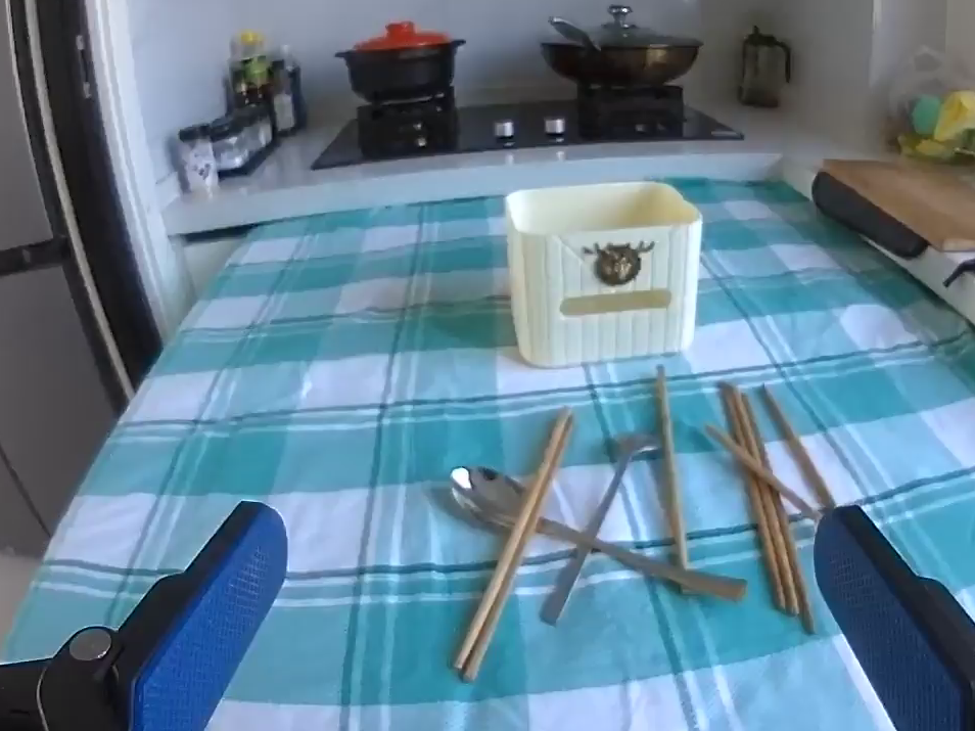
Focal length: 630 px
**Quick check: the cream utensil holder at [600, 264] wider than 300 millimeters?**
No

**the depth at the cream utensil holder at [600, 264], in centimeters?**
Roughly 51.0 centimeters.

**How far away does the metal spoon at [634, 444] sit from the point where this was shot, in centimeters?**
It's about 44.5 centimeters away.

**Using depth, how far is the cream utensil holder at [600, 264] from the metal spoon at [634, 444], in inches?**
They're about 5.9 inches apart.

